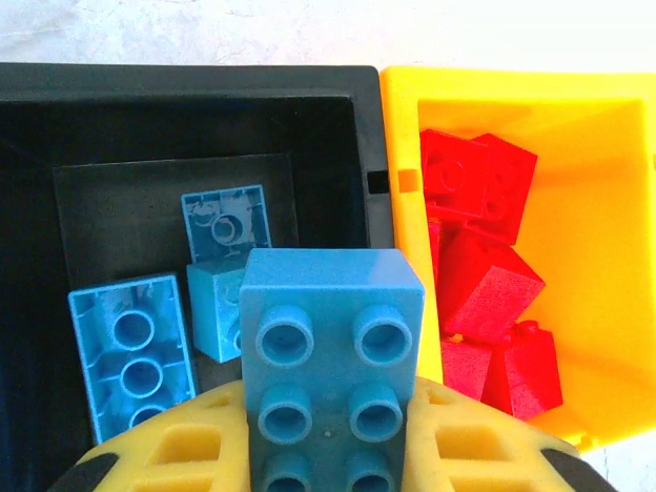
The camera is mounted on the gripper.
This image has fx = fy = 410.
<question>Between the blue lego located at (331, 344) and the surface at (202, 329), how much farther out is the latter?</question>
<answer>7.6 centimetres</answer>
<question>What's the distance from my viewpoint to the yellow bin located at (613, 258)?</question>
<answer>17.8 centimetres</answer>
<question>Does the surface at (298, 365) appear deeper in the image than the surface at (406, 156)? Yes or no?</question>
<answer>No</answer>
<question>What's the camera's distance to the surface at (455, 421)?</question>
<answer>7.0 centimetres</answer>
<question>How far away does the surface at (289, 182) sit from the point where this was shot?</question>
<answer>19.1 centimetres</answer>
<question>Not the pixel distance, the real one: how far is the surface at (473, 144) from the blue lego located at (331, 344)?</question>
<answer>13.2 centimetres</answer>
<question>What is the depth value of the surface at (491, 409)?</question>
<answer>7.5 centimetres</answer>
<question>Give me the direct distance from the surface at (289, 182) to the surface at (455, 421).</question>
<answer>14.1 centimetres</answer>
